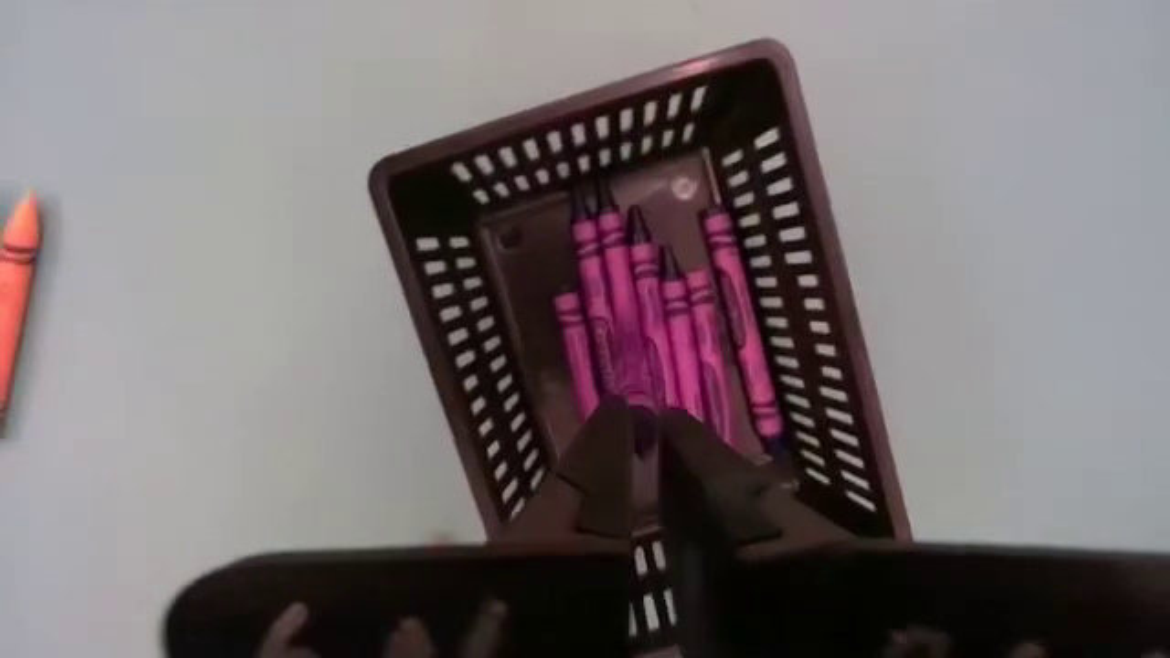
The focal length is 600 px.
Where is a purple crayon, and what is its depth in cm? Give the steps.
Location: (717, 222)
Edges: (713, 207), (772, 437)
Size in the image = sqrt((772 - 713)**2 + (437 - 207)**2) = 237 px
Physical size ~ 7.6 cm
Distance = focal length * physical size / size in the image = 600 * 7.6 / 237 = 19.2 cm
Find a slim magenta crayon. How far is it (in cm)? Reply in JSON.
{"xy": [567, 302], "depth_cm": 19.1}
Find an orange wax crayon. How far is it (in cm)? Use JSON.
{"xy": [22, 229], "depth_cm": 20.5}
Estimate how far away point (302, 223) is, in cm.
21.2
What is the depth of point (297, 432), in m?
0.222
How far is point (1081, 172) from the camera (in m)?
0.208
